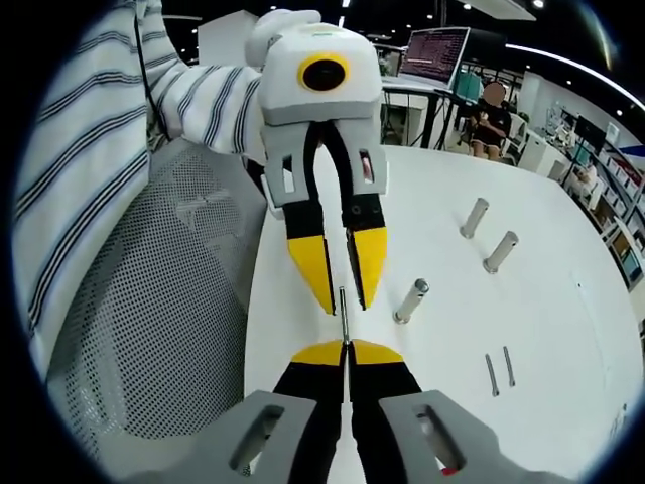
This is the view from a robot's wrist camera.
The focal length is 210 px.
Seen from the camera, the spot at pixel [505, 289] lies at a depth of 22.0 centimetres.
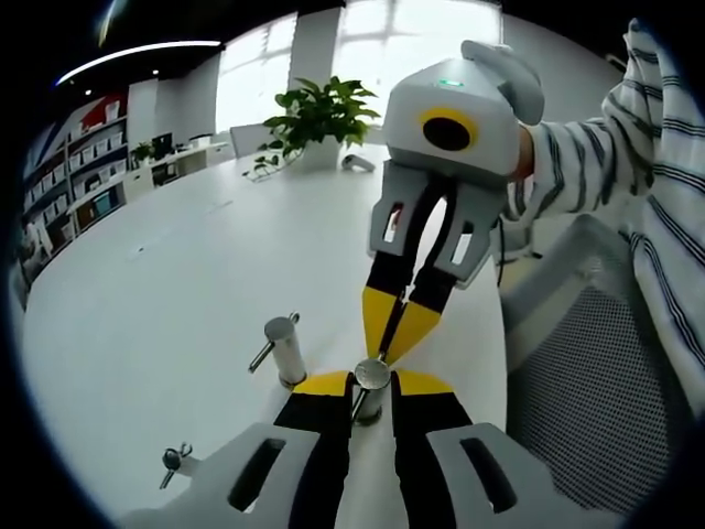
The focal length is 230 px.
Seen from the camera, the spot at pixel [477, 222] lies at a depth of 12.5 centimetres.
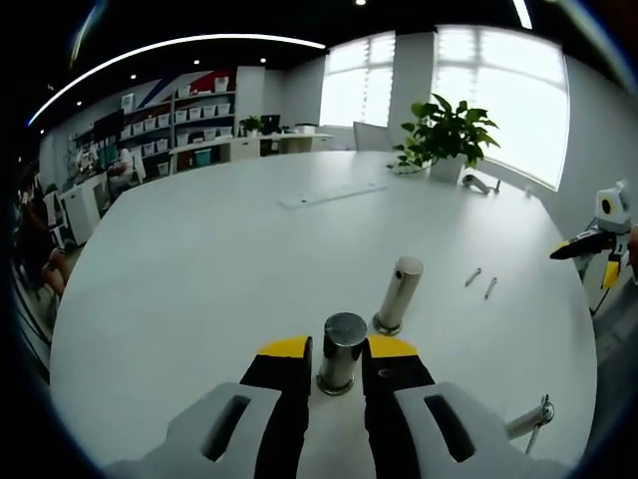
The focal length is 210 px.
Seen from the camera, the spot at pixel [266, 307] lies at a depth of 17.5 centimetres.
